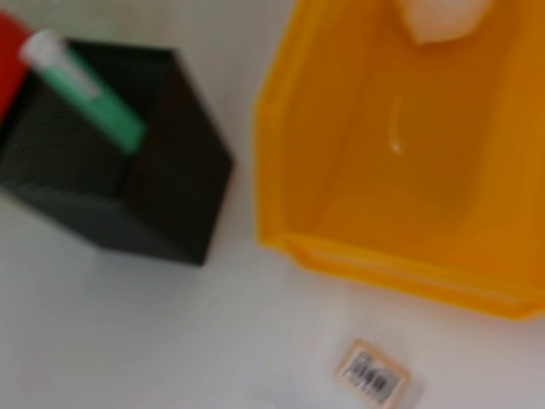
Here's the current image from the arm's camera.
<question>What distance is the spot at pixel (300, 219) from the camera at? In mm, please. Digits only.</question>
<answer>271</answer>
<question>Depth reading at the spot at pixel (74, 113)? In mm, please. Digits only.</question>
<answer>267</answer>
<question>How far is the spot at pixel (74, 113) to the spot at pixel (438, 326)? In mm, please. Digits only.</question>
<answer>217</answer>
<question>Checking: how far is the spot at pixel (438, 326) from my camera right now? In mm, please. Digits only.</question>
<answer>268</answer>
